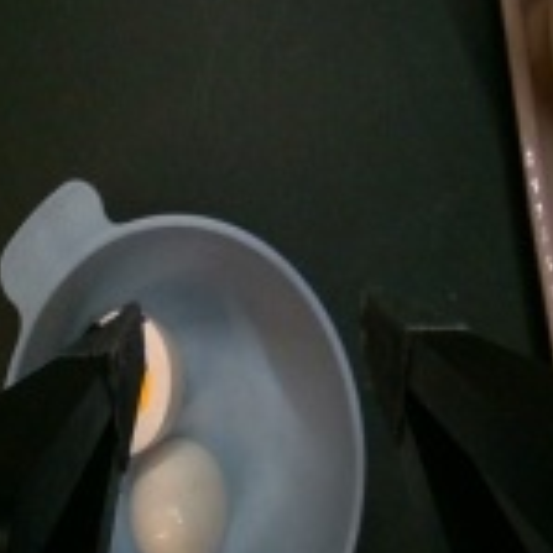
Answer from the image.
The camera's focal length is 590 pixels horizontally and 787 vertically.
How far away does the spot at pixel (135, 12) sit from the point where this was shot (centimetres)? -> 29.7 centimetres
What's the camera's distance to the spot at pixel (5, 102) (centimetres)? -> 29.3 centimetres
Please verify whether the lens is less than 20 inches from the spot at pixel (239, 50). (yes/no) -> Yes
